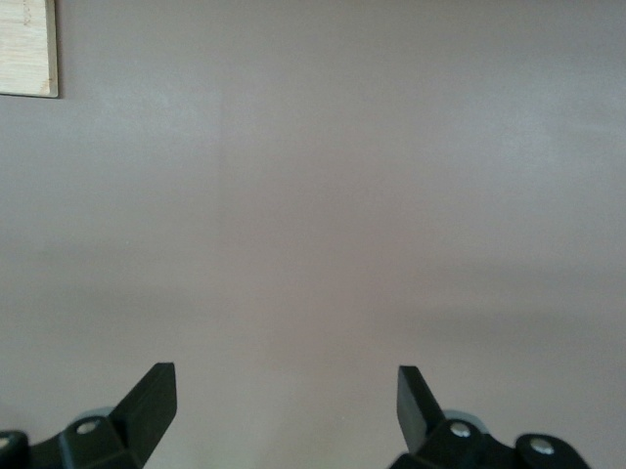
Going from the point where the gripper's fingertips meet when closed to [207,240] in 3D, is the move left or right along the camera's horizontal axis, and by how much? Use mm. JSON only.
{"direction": "left", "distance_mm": 150}

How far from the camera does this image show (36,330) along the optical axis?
1.989 ft

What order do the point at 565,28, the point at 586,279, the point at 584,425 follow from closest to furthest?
1. the point at 565,28
2. the point at 586,279
3. the point at 584,425

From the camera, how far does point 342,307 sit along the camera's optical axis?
22.55 inches

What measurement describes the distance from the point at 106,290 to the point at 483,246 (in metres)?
0.58

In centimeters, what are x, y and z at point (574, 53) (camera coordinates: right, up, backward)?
(34.3, 24.3, -49.7)

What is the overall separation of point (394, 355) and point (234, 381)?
0.26m

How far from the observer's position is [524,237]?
0.54 m

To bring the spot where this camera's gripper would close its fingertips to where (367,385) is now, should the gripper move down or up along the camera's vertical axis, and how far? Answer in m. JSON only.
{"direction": "down", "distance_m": 0.175}

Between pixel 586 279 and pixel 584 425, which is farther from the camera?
pixel 584 425

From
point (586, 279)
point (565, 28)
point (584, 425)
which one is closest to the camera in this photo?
point (565, 28)

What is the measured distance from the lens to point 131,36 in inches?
20.62

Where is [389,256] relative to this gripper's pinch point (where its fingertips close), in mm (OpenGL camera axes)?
(120, 30, -392)

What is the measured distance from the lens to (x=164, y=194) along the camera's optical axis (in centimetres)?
55.9

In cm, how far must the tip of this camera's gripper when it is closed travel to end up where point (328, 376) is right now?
46.0

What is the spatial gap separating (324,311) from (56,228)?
16.94 inches

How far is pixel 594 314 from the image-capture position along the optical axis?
554 mm

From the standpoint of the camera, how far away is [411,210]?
543mm

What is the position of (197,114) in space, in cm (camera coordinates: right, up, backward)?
(-16.8, 17.3, -53.7)

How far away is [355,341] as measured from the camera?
1.905 ft

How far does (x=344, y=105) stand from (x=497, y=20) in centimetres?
22.7

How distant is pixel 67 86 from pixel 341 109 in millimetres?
397

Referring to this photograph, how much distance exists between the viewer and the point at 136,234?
57.1cm

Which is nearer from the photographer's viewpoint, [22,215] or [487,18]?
[487,18]

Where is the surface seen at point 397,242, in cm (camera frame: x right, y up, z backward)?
(12.0, -1.0, -55.2)

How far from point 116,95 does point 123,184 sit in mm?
127

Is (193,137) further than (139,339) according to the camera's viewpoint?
No
